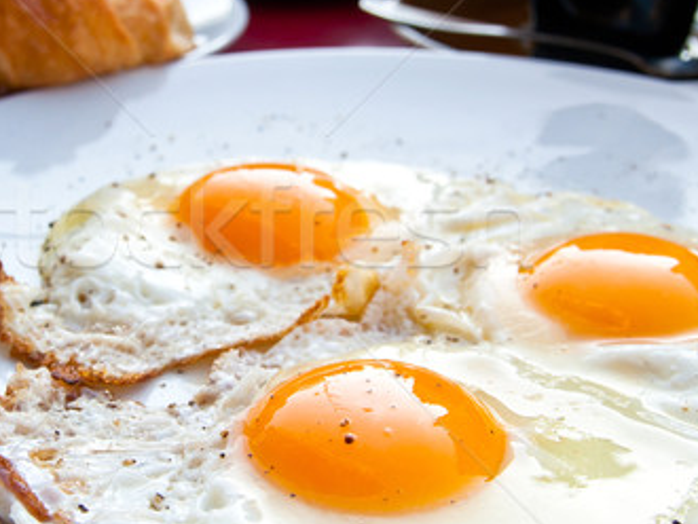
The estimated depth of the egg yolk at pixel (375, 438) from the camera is 30.0 cm.
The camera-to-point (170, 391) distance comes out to 32.1 cm.
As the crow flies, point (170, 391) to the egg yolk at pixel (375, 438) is 4.3 cm.
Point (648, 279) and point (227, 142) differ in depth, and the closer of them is point (648, 279).
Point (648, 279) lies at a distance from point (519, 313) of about 2.6 cm.
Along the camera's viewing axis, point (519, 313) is 33.5 cm out.
